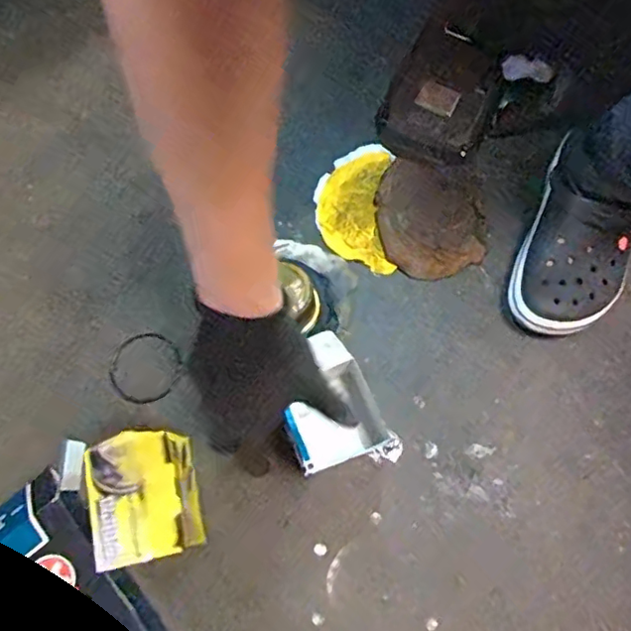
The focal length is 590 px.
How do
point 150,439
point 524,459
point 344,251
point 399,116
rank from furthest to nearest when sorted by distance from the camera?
1. point 344,251
2. point 524,459
3. point 150,439
4. point 399,116

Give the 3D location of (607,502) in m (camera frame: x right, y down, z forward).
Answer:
(0.332, 0.213, 0.668)

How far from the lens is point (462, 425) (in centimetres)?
69.8

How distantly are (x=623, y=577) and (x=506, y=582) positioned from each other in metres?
0.133

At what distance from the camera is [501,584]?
64.6 cm

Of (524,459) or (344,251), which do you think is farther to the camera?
(344,251)

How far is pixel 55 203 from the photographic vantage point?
78.3cm

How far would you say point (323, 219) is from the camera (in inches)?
30.37

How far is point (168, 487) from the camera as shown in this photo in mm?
588

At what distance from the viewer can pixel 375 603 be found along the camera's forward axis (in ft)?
2.115

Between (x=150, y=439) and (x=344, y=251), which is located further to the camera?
(x=344, y=251)

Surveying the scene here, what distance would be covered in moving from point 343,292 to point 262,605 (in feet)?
1.194

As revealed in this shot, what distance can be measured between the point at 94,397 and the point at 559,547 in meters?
0.566

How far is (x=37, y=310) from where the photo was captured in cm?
74.9

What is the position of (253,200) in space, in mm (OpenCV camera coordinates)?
(-37, -68, 347)

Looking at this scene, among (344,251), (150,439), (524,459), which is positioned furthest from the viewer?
(344,251)

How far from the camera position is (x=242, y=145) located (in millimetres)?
324

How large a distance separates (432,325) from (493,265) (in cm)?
11.2

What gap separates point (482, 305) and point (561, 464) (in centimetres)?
20.9

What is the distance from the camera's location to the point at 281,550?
65.9 cm

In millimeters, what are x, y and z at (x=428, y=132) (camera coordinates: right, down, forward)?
(66, -108, 347)

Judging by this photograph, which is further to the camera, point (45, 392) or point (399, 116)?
point (45, 392)

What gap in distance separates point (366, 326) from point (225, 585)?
338 mm
